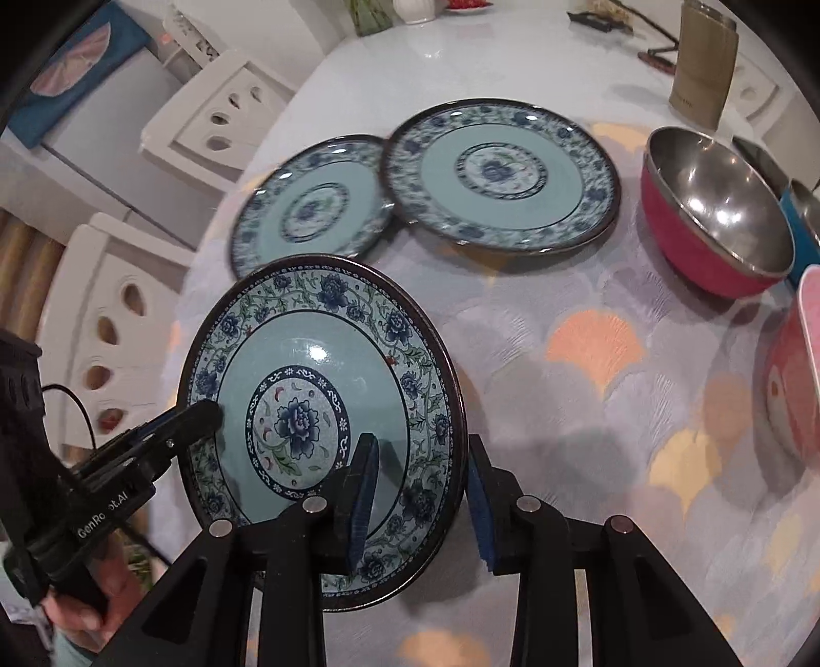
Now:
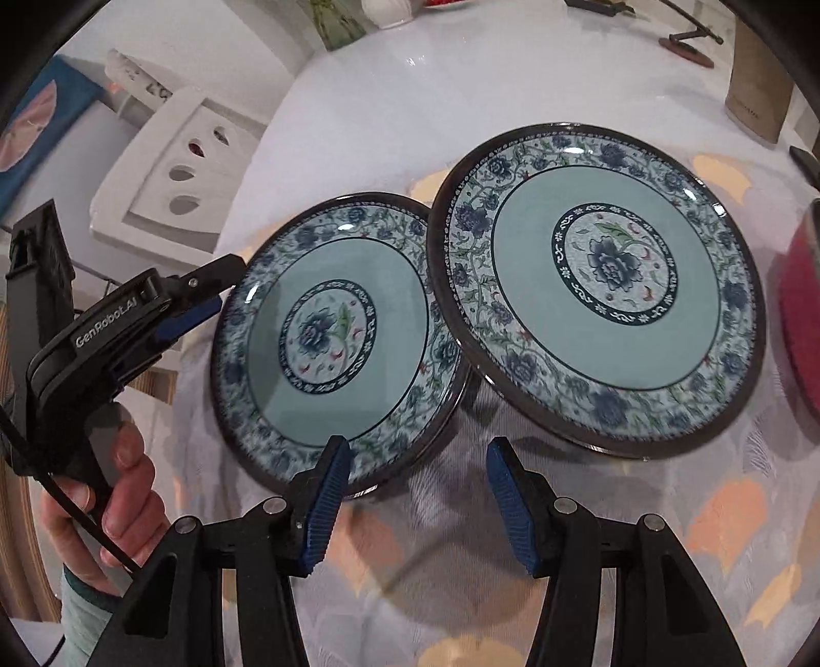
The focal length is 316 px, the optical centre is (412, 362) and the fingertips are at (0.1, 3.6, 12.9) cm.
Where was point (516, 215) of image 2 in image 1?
[440, 146]
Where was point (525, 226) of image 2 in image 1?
[444, 151]
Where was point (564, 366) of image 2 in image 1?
[447, 211]
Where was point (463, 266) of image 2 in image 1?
[399, 166]
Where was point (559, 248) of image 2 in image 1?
[461, 162]
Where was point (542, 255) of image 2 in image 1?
[450, 165]
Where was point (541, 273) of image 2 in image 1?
[446, 173]
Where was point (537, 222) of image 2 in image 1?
[452, 150]
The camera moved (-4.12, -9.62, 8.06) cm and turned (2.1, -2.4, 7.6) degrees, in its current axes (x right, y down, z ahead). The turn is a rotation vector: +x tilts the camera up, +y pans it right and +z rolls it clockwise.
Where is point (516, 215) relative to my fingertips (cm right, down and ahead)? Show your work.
In image 1: (440, 146)
Lens distortion: too large to triangulate
Depth by eye ~ 13.4 cm
Right of the camera ~ 5.0 cm
Down from the camera ~ -7.1 cm
Offset = (right, down, depth) - fingertips = (5.0, -7.1, 13.4) - (0.1, 3.6, 12.9) = (4.9, -10.7, 0.5) cm
If I closed now, would that point be between the fingertips? no
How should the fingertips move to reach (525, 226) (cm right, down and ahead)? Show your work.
In image 1: (444, 151)
Lens distortion: too large to triangulate
Depth by eye ~ 13.3 cm
Right of the camera ~ 5.4 cm
Down from the camera ~ -6.5 cm
Offset = (right, down, depth) - fingertips = (5.4, -6.5, 13.3) - (0.1, 3.6, 12.9) = (5.3, -10.1, 0.4) cm
If I closed now, would that point be between the fingertips? no
